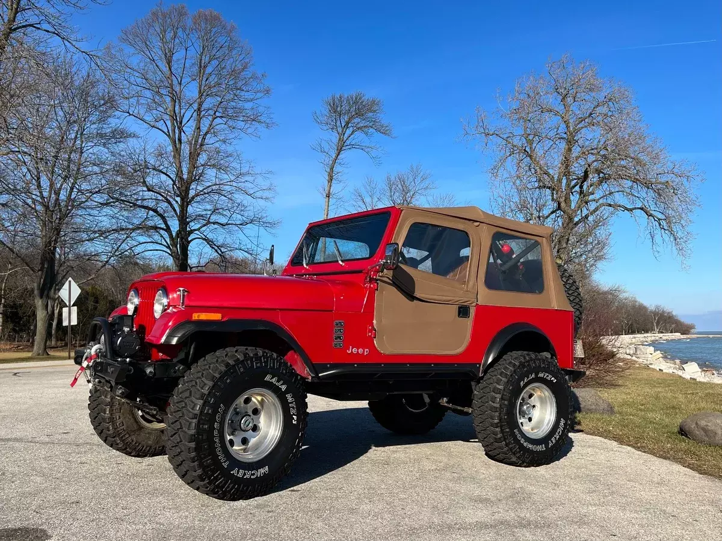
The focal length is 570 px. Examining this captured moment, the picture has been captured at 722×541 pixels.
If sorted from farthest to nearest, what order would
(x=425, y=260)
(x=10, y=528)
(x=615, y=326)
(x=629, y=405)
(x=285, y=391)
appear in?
(x=615, y=326) → (x=629, y=405) → (x=425, y=260) → (x=285, y=391) → (x=10, y=528)

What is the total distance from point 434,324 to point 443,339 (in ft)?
0.57

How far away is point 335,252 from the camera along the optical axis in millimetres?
5555

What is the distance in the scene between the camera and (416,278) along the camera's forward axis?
5.05 meters

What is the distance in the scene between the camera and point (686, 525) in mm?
3838

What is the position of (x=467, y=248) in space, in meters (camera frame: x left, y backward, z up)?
(-1.03, -5.57, 0.21)

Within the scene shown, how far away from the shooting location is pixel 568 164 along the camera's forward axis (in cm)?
2016

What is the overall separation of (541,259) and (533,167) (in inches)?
609

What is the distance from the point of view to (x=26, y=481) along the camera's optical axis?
439 centimetres

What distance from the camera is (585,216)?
20266 millimetres

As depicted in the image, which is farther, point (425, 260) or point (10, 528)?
point (425, 260)

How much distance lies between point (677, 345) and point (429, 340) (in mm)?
59930

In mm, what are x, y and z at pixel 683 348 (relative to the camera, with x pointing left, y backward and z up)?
(-26883, -47750, -6514)

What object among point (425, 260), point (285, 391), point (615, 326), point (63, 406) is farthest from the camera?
point (615, 326)

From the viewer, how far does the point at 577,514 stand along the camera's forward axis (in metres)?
3.98

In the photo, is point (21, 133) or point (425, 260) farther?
point (21, 133)

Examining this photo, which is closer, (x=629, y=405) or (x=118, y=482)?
(x=118, y=482)

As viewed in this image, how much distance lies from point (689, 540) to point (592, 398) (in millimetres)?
5509

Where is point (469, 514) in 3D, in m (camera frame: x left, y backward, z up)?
(-0.74, -3.90, -1.66)

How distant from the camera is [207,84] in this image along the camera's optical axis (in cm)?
2336

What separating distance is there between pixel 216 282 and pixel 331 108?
85.9 feet

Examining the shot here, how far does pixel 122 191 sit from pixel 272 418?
18.6 metres

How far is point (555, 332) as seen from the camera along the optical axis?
6.07 meters
